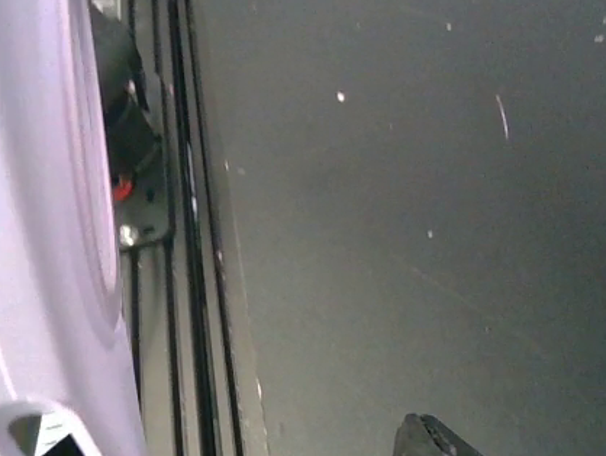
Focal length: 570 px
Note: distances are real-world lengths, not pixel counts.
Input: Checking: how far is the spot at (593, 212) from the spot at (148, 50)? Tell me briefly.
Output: Just about 447 millimeters.
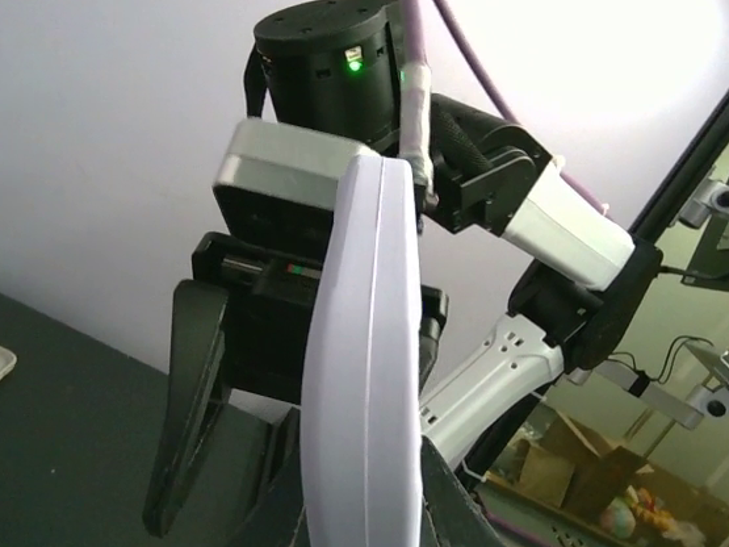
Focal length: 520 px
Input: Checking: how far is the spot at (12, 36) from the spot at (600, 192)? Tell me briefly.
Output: Just about 782 millimeters.
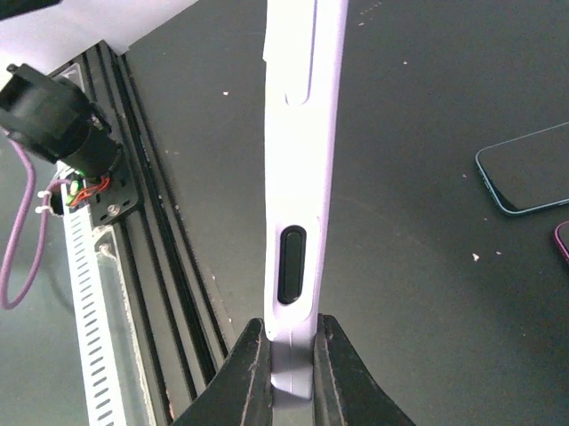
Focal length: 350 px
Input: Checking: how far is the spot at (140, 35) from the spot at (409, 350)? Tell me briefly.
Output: Just about 707 millimeters.
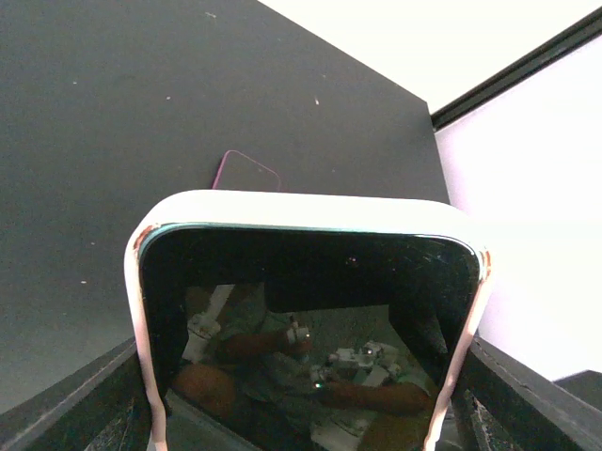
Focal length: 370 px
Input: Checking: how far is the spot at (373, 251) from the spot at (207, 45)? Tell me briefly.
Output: Just about 450 millimeters.
